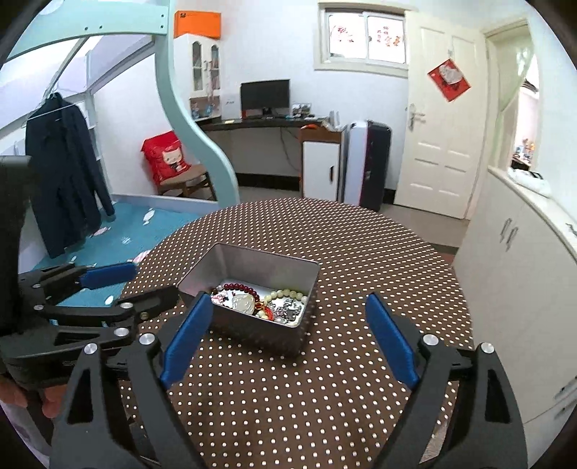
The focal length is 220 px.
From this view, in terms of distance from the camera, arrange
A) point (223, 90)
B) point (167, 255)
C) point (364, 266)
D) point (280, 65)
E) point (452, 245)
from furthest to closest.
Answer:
point (223, 90), point (280, 65), point (452, 245), point (167, 255), point (364, 266)

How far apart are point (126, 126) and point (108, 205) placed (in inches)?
28.07

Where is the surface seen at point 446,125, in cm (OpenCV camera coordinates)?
(141.9, -98.6, 145.0)

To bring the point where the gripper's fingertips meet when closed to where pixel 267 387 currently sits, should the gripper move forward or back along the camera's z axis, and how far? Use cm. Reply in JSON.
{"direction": "forward", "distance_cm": 6.0}

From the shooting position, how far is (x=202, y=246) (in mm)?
395

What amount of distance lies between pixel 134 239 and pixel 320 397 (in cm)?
106.1

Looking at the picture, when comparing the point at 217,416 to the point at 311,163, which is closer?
the point at 217,416

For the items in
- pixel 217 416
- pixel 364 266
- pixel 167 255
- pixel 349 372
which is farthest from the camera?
pixel 167 255

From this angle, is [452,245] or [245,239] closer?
[245,239]

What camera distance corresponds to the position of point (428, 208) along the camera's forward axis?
6.360 ft

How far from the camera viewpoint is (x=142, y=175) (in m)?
1.538

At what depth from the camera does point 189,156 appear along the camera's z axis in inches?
74.42

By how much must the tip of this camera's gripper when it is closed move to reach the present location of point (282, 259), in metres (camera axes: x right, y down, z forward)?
(-0.008, -0.008, 0.137)

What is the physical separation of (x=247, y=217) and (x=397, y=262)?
0.320 meters

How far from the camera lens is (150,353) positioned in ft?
0.201

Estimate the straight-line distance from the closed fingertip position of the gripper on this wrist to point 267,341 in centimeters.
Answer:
11.4

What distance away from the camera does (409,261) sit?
0.343 meters

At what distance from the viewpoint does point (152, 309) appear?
0.369 feet

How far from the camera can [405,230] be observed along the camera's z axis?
1.377 feet

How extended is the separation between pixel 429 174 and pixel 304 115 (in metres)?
1.298

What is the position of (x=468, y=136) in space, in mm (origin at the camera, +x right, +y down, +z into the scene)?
(1663, -909, 1398)

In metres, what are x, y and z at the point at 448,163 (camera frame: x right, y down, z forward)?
(1.506, -0.679, 1.623)

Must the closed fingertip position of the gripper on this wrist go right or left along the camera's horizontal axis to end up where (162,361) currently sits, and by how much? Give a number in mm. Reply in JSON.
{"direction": "left", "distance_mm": 47}

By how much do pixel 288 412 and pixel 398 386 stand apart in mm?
119

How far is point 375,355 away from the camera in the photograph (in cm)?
21.3

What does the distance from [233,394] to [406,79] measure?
232.2cm

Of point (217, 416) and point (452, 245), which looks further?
point (452, 245)
